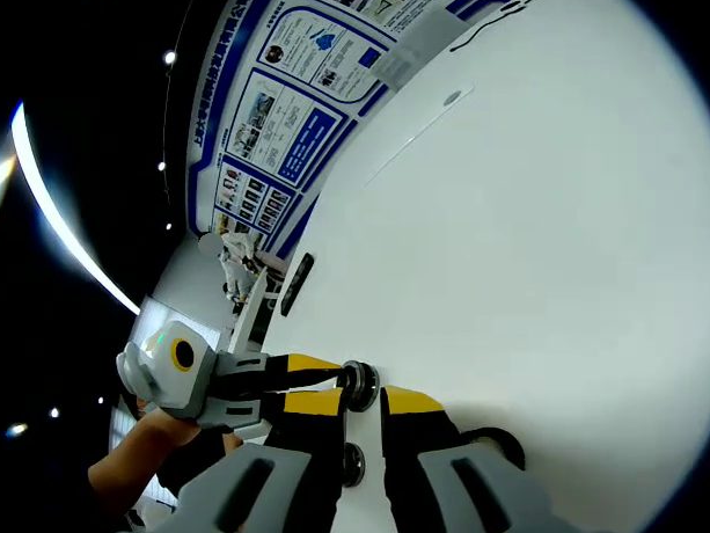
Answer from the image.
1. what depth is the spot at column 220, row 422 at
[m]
About 0.15 metres.
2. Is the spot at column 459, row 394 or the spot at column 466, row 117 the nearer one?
The spot at column 459, row 394 is closest.
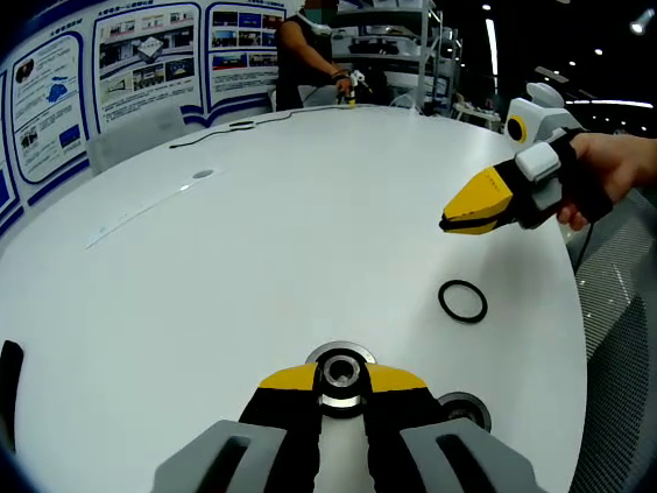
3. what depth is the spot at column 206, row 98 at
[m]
About 1.72 metres.
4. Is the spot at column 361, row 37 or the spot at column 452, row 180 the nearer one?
The spot at column 452, row 180 is closest.
